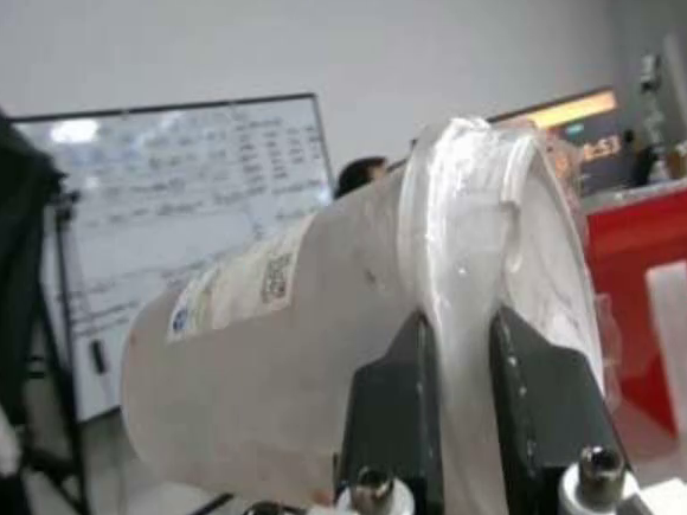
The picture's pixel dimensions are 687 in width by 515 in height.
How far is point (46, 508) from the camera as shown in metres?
2.219

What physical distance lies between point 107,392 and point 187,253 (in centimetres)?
53.8

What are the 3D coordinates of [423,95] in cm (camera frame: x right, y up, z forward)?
(52.8, 78.9, 378.2)

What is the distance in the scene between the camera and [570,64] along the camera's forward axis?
5093 millimetres

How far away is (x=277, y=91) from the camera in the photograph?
3062mm

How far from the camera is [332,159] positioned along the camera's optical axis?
10.628 feet

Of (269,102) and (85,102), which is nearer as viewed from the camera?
(85,102)

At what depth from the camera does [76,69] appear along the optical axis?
8.095 ft

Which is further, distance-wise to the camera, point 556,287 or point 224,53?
point 224,53

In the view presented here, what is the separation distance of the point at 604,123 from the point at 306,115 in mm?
1786

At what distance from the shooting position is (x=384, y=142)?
3489mm

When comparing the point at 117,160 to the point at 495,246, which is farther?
the point at 117,160

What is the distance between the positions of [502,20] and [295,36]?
204.0 cm

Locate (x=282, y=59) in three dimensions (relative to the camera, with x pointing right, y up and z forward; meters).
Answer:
(-0.307, 0.767, 3.111)

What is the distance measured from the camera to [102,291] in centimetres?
233.9

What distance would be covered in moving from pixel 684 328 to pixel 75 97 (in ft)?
8.293

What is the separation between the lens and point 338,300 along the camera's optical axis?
0.146 m

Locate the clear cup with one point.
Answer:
(319, 338)
